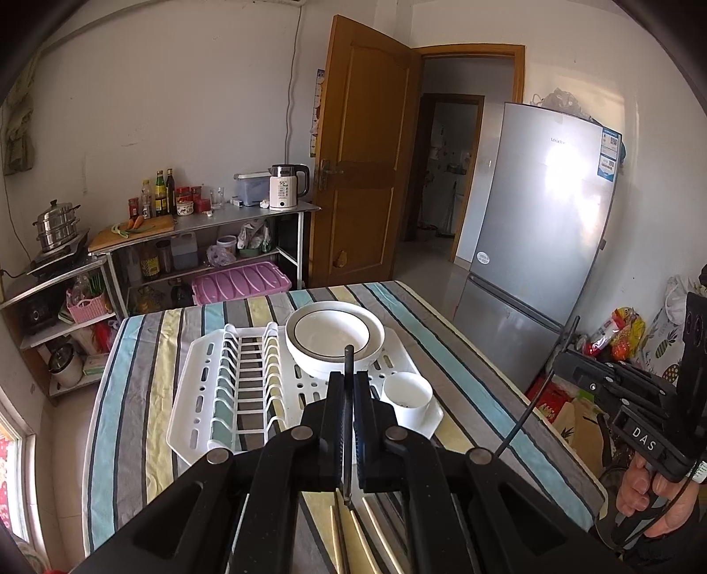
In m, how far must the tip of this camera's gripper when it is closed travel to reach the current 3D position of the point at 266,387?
0.297

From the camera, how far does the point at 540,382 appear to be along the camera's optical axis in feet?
3.337

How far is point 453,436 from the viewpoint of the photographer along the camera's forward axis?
14.02 inches

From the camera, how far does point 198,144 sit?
1157 millimetres

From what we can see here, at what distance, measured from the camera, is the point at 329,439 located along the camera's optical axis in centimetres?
7.9

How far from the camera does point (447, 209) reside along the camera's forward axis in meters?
3.710

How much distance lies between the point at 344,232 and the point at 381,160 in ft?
1.820

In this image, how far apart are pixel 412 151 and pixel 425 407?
6.289ft

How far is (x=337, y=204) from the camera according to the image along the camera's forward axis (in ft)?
5.162

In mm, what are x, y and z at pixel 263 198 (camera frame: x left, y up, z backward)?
(490, 619, -1383)

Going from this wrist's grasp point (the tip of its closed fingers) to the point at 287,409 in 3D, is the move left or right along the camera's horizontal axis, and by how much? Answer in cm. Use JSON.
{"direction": "left", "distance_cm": 9.0}

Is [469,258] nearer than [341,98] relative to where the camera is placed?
No

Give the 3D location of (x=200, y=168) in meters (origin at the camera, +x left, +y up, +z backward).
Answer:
(0.862, 0.814, -1.239)

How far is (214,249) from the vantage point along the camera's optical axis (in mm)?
1431

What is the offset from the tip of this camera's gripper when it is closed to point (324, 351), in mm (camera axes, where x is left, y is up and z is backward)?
(41, -33, -296)

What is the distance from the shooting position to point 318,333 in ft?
1.467

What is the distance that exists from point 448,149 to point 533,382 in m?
3.534

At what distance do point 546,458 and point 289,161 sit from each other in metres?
1.906

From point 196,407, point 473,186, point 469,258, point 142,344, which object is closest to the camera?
point 196,407

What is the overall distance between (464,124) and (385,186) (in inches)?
79.71

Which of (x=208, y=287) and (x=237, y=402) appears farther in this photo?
(x=208, y=287)

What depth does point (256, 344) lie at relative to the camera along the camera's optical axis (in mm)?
477

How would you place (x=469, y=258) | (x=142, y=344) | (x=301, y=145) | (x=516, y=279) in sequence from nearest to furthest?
(x=142, y=344) → (x=516, y=279) → (x=301, y=145) → (x=469, y=258)

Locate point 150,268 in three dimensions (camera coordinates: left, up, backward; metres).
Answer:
(1.100, 0.226, -1.193)

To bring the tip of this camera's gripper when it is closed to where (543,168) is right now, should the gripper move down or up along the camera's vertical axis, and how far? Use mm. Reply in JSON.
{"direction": "up", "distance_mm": 536}

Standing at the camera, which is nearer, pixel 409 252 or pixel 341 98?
pixel 341 98

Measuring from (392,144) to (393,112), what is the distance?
0.758 ft
